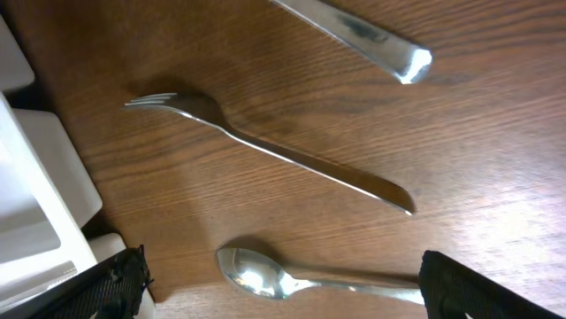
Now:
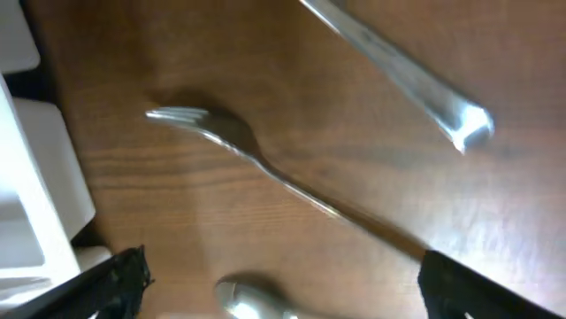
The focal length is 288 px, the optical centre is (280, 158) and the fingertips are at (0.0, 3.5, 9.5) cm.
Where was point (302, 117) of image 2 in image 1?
[258, 83]
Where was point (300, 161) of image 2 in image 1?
[263, 124]
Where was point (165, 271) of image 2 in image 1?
[169, 247]
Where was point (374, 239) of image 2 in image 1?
[346, 187]
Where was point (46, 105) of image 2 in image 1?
[44, 113]
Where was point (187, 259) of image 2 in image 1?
[185, 233]
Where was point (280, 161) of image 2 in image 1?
[246, 127]
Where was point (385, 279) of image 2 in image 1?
[364, 223]
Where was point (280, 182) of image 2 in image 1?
[250, 146]
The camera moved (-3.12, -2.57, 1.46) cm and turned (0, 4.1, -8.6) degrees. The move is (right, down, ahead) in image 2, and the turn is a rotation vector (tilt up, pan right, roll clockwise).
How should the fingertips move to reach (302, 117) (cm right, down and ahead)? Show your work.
Match in image 1: (258, 83)
Lens distortion: small
With the camera's turn undone = (258, 83) rotated by (0, -4.1, 8.6) degrees = (249, 78)
Disparity in x = 249 - 302 = -53 px
Pixels from centre = 249 - 280 = -31 px
Depth = (focal length * move right - pixels from centre * move ahead) / disparity = (288 * (-3.12) - (-31) * 1.46) / (-53) = (-898.56 - (-45.26)) / (-53) = -853.3 / (-53) = 16.1 cm
Right of the camera = (x - centre x) * depth / focal length = (302 - 280) * 16.1 / 288 = 1.2 cm
Down from the camera = (y - centre y) * depth / focal length = (117 - 158) * 16.1 / 288 = -2.3 cm
Offset = (right, down, depth) - fingertips = (1.2, -2.3, 16.1) - (0.0, 3.5, 9.5) = (1.2, -5.8, 6.6) cm
Between the fingers? no
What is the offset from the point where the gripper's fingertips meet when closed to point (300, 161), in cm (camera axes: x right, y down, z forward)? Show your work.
Match in image 1: (263, 124)
Lens distortion: small
With the camera's turn undone = (263, 124) rotated by (0, -4.1, 8.6) degrees = (248, 120)
Disparity in x = 248 - 300 = -52 px
Pixels from centre = 248 - 280 = -32 px
Depth = (focal length * move right - pixels from centre * move ahead) / disparity = (288 * (-3.12) - (-32) * 1.46) / (-52) = (-898.56 - (-46.72)) / (-52) = -851.84 / (-52) = 16.4 cm
Right of the camera = (x - centre x) * depth / focal length = (300 - 280) * 16.4 / 288 = 1.1 cm
Down from the camera = (y - centre y) * depth / focal length = (161 - 158) * 16.4 / 288 = 0.2 cm
Offset = (right, down, depth) - fingertips = (1.1, 0.2, 16.4) - (0.0, 3.5, 9.5) = (1.1, -3.3, 6.9) cm
Between the fingers? no
